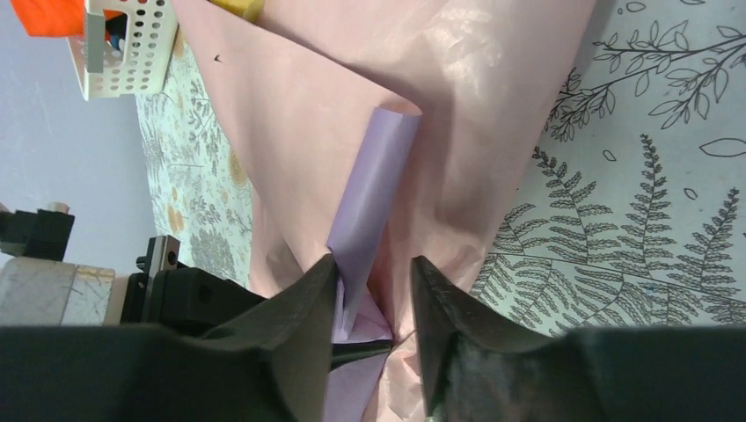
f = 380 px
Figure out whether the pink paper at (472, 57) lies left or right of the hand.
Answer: Right.
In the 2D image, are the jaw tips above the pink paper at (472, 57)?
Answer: No.
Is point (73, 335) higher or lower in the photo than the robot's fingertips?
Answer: Lower.
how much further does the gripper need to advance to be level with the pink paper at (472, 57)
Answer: 4.1 cm.
